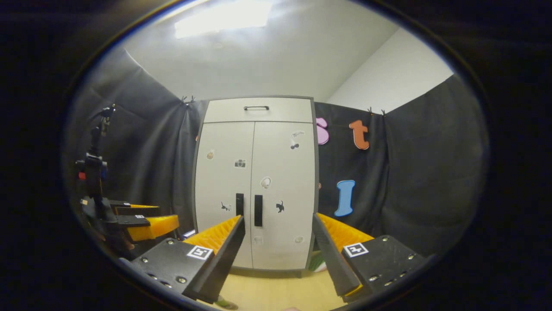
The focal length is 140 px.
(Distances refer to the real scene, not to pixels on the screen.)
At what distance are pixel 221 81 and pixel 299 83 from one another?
1352 mm

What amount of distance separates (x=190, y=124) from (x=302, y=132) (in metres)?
0.88

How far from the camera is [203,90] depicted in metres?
1.99

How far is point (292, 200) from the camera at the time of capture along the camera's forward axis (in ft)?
1.68

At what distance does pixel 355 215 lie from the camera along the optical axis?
2.850 ft

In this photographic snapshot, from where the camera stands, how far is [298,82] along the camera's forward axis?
206.1 cm

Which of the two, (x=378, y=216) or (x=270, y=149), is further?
(x=378, y=216)

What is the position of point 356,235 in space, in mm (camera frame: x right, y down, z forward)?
(67, 73, 84)

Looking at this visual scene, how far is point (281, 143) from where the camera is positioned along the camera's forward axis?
55.7 centimetres

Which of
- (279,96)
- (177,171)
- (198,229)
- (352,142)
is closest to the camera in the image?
(198,229)

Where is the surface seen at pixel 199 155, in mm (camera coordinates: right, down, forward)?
(-327, -17, 517)

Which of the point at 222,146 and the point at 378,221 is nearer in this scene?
the point at 222,146

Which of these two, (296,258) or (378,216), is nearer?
(296,258)

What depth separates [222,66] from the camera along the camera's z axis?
152.4 cm

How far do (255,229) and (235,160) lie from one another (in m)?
0.32

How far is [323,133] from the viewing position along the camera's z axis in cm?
96.3

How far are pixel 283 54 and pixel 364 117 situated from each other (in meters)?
1.49

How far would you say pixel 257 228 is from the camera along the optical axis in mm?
479

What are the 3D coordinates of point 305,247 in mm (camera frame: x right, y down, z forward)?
(123, 432, 474)

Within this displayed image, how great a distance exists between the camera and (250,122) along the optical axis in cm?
57.5

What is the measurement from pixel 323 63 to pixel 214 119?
6.702 feet

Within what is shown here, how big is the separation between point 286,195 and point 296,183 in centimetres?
6.6

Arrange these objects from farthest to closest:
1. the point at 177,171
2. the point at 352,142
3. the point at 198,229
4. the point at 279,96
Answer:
the point at 352,142
the point at 177,171
the point at 279,96
the point at 198,229
